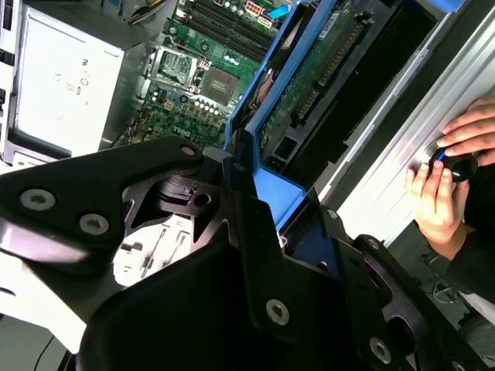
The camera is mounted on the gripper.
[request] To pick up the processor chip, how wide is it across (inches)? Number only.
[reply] 1.6
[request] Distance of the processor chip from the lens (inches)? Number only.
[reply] 16.4
